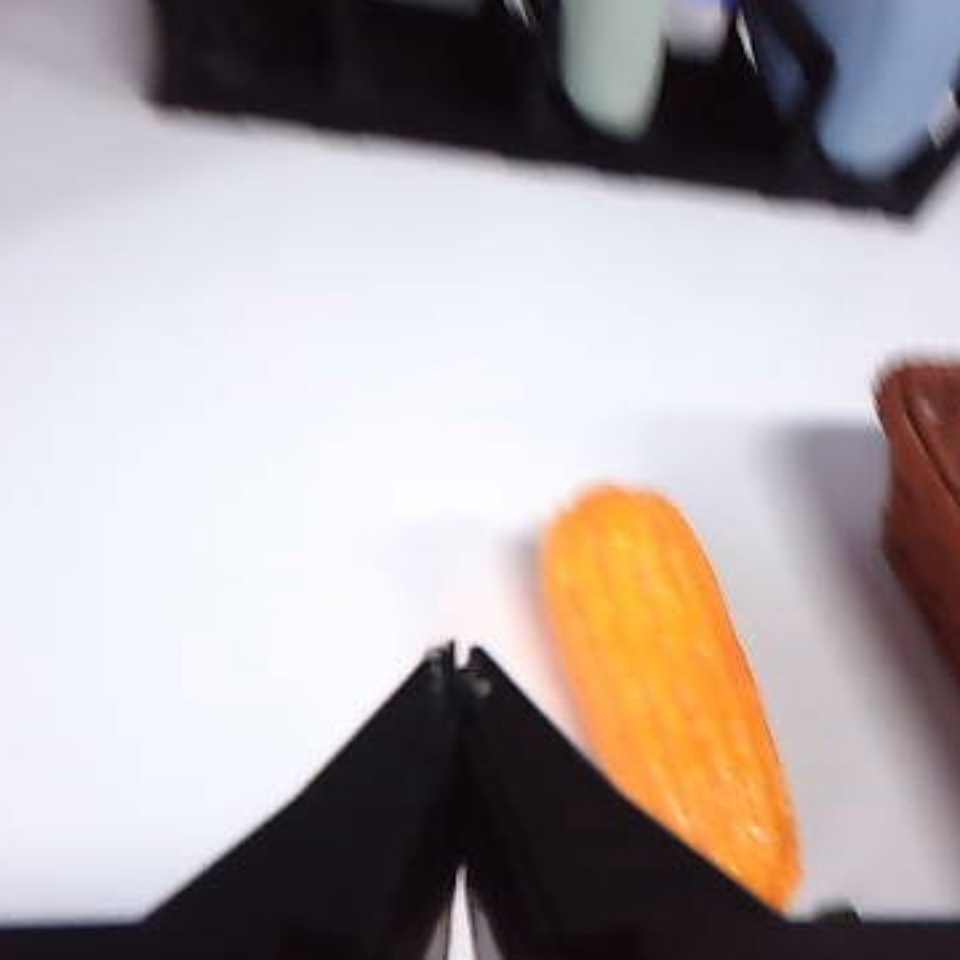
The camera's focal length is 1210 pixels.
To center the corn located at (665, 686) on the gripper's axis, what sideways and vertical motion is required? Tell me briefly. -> Shift 0.056 m right and 0.105 m down.
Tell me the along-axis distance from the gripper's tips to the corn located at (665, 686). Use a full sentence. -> Only counting the approach direction, the corn located at (665, 686) is forward of the fingertip plane by 0.170 m.
